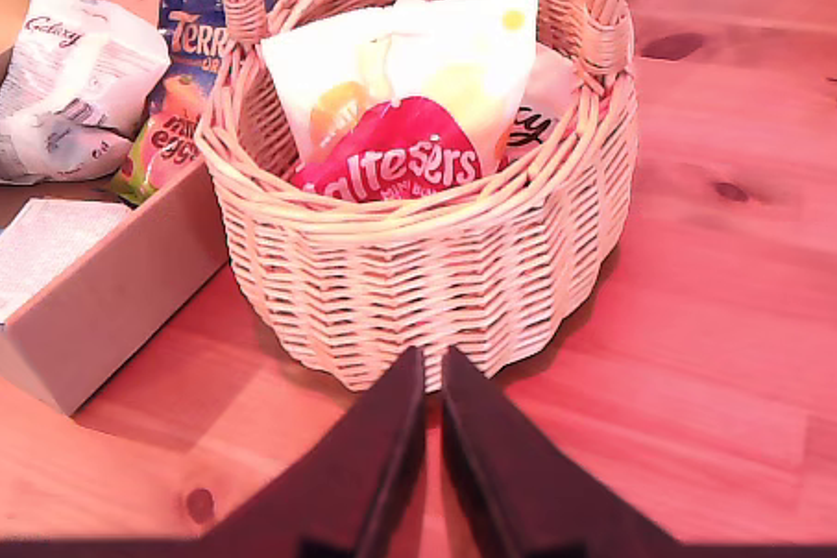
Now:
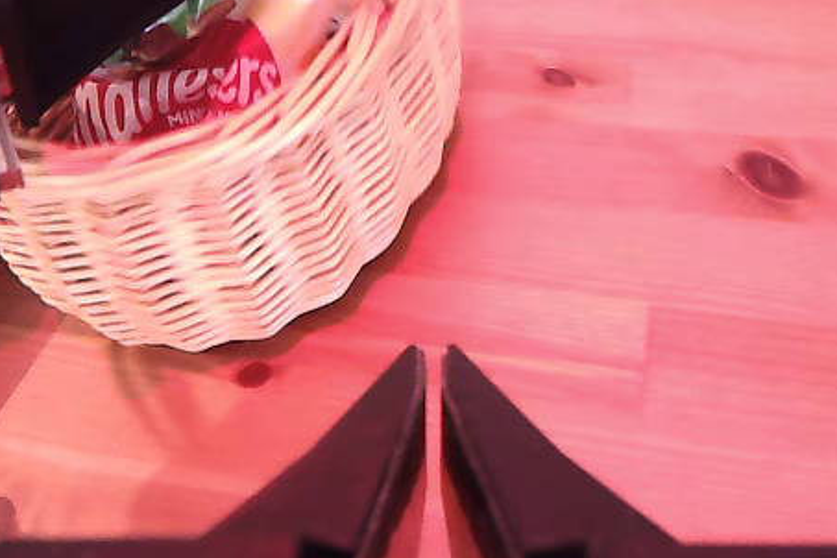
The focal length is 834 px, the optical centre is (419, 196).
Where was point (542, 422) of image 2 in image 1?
[696, 505]
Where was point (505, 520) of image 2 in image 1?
on the gripper
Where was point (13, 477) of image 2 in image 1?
[214, 473]
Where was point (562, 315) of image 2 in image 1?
[722, 410]
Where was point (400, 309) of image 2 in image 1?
[567, 381]
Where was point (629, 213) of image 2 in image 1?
[793, 325]
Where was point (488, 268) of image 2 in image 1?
[653, 357]
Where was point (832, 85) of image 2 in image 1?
out of view
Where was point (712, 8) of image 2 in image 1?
out of view
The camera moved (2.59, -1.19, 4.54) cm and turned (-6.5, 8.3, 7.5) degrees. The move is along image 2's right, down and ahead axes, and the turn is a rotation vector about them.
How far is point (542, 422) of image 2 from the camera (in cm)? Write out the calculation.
Match in image 1: (696, 505)
Lens distortion: small
Without the rotation = (696, 505) rotated by (6.5, -8.3, -7.5) degrees = (590, 364)
Disparity in y = 364 - 422 = -58 px
Pixels from centre = 364 - 196 = 168 px
Depth = (focal length · move down - pixels from centre · move ahead) / disparity = (834 · (-1.19) - 168 · 4.54) / (-58) = (-992.46 - 762.72) / (-58) = -1755.18 / (-58) = 30.3 cm
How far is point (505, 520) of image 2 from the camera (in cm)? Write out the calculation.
Match in image 1: it moves with the camera, so can't triangulate
Estimated depth ≈ 8.1 cm
